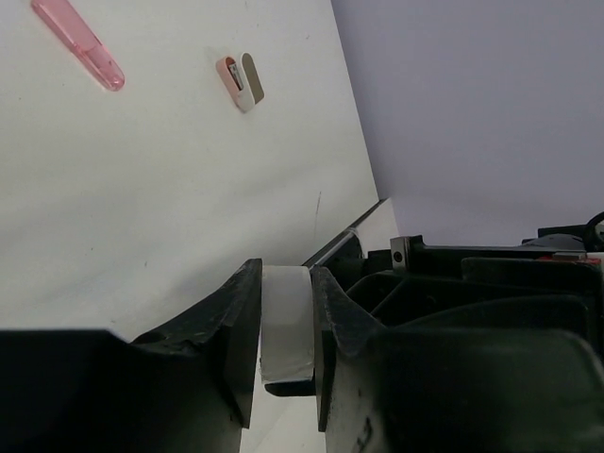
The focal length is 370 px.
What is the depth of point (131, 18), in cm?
36.2
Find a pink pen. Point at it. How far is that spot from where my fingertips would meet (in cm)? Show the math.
Where the fingertips would meet: at (286, 271), depth ≈ 14.9 cm
Pink pen: at (58, 13), depth ≈ 30.0 cm
Forward = object depth - fingertip depth = 30.0 - 14.9 = 15.1 cm
Right of the fingertips ≈ -19.3 cm
Down from the fingertips ≈ -19.3 cm
Distance = sqrt(forward^2 + right^2 + down^2) = sqrt(15.1^2 + (-19.3)^2 + (-19.3)^2) = 31.2 cm
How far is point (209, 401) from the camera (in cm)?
6.8
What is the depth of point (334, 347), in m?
0.07
